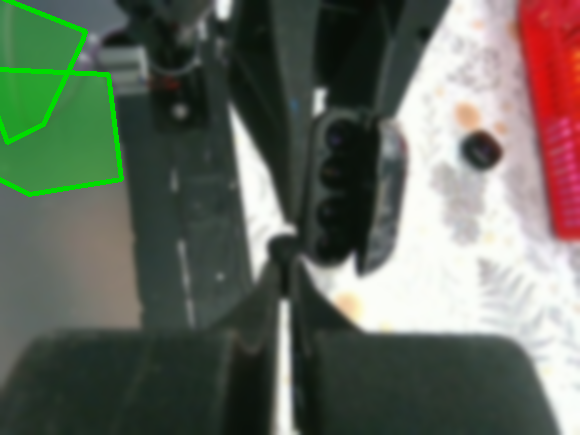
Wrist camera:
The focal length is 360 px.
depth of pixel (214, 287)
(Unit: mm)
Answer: 419 millimeters
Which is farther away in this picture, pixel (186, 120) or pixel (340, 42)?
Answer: pixel (186, 120)
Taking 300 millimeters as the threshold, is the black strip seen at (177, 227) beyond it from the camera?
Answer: yes
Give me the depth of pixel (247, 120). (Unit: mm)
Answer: 169 millimeters
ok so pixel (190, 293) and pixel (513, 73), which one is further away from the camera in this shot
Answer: pixel (513, 73)
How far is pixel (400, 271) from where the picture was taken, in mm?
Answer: 453 millimeters
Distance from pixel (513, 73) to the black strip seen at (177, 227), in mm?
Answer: 539 millimeters
